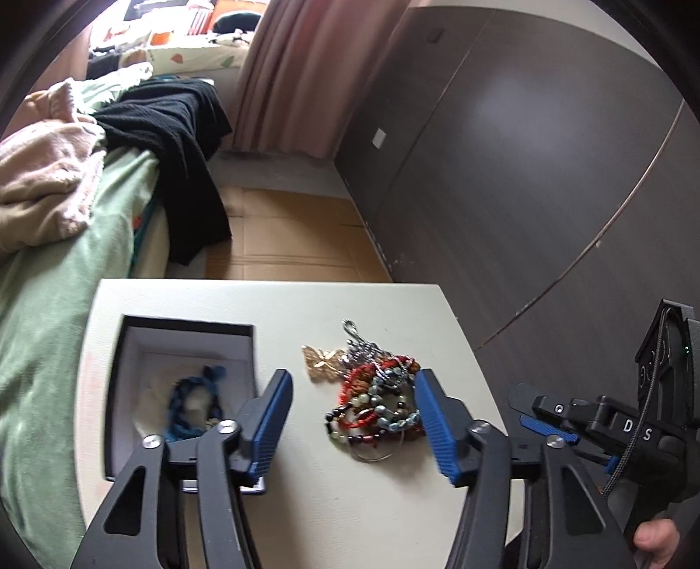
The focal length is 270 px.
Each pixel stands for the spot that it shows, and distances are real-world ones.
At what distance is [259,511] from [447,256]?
799 millimetres

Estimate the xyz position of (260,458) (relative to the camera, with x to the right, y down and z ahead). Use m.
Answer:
(-0.029, 0.048, 0.071)

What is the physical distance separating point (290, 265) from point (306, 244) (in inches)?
5.24

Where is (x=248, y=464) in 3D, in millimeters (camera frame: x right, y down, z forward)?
(-31, 48, 66)

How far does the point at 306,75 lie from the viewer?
38.09 inches

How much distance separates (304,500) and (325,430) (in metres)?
0.064

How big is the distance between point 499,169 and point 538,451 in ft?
2.466

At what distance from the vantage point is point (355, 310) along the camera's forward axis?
298 mm

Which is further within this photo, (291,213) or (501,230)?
(291,213)

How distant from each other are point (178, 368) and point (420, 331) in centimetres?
25.9

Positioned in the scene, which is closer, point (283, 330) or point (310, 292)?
point (283, 330)

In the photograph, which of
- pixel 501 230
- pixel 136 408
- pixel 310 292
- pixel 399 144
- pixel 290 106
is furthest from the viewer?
pixel 290 106

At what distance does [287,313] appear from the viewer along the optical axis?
264mm

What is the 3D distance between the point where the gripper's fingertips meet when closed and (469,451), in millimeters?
72

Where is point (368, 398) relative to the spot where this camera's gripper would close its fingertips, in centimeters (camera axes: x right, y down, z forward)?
(1.4, 4.4, 8.6)

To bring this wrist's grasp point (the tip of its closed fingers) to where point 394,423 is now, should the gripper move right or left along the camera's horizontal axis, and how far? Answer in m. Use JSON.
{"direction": "right", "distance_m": 0.035}

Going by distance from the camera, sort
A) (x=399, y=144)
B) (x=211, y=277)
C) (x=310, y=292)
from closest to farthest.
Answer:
(x=310, y=292), (x=211, y=277), (x=399, y=144)

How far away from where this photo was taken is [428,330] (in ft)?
1.049

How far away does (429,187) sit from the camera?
84.0 cm

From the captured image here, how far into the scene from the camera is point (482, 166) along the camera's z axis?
0.637m

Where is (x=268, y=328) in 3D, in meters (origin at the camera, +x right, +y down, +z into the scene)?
(-0.079, 0.023, 0.246)

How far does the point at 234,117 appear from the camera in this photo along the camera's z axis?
40.51 inches

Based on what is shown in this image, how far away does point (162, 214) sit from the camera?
503 mm

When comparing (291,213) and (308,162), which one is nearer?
(291,213)

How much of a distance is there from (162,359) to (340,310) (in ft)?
0.611

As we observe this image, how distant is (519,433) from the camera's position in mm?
541

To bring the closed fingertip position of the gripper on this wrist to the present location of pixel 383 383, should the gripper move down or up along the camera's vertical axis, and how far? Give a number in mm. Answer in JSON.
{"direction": "down", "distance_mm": 33}
